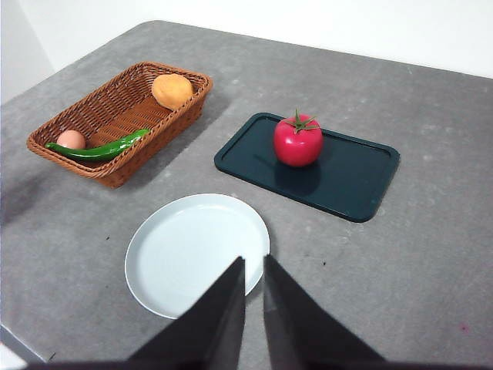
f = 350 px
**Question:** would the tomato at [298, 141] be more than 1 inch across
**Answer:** yes

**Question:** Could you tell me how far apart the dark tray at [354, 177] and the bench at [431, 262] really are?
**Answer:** 6.2 inches

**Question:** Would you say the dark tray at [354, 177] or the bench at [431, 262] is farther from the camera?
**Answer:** the dark tray

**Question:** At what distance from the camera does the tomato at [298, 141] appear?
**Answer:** 19.8 inches

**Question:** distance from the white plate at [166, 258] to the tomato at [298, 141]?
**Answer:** 9.7 inches

